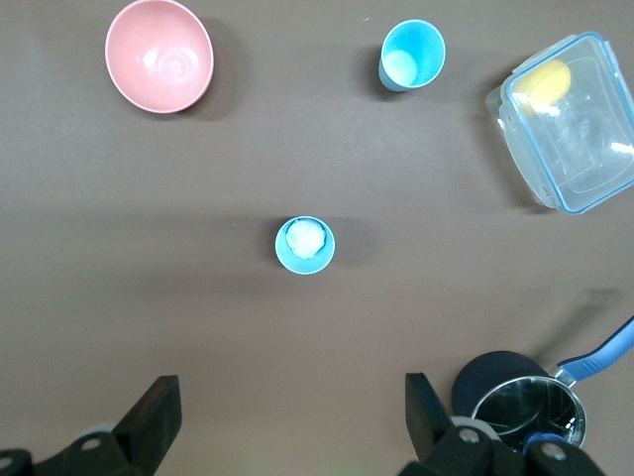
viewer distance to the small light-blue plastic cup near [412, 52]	51.4 centimeters.
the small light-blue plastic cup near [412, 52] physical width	8.2 centimeters.
